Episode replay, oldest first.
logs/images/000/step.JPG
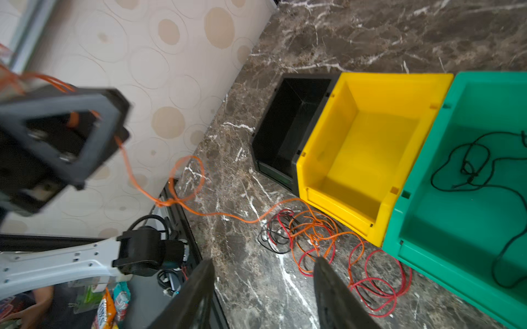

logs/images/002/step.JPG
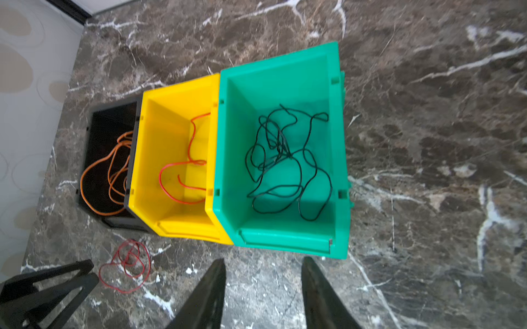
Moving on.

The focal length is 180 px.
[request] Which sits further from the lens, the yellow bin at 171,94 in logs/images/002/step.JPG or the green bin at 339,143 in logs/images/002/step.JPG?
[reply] yellow bin
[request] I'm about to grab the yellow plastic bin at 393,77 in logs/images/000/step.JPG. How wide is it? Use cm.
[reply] 11.9
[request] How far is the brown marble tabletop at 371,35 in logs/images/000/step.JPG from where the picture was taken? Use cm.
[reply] 34.5
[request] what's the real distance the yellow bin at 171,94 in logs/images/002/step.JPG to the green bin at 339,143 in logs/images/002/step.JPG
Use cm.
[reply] 20.8
